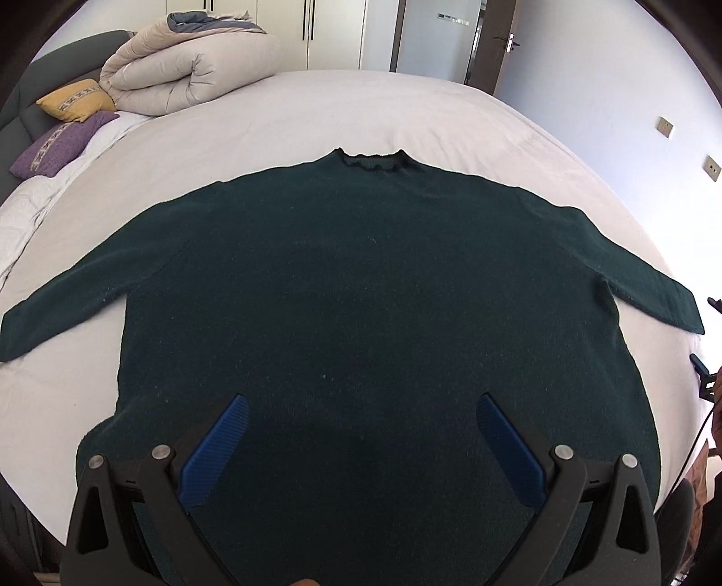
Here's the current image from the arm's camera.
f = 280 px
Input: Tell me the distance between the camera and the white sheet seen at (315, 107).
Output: 57.9 centimetres
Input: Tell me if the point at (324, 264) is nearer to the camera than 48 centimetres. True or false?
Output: true
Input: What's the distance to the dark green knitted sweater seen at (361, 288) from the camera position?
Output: 24.3 centimetres
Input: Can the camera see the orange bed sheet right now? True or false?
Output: false
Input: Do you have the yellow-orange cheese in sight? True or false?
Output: false
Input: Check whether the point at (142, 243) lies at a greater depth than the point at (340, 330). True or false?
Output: true
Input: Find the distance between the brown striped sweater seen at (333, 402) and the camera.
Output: The camera can't see the brown striped sweater from here.
